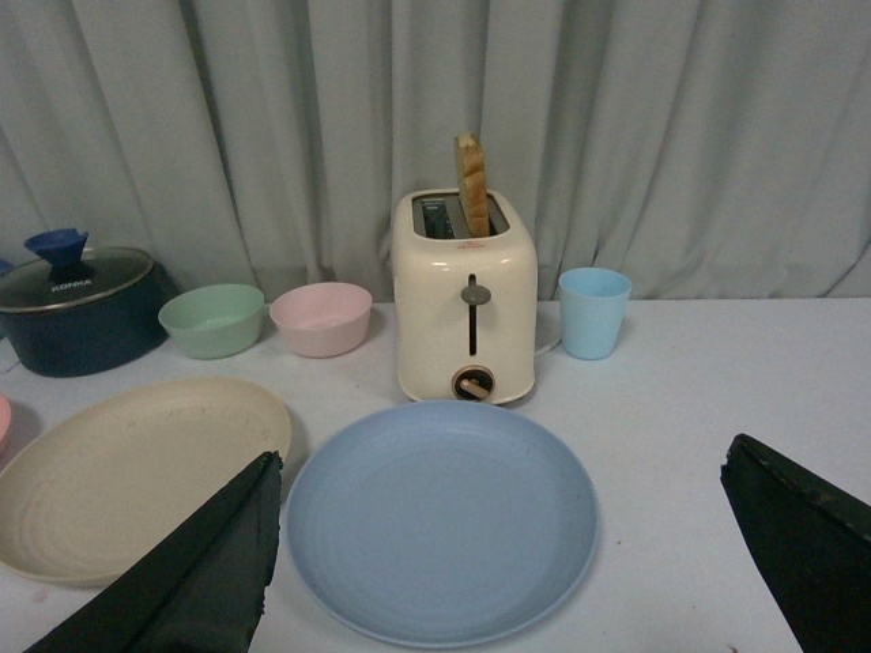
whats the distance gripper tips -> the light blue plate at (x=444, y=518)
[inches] 13.0 inches
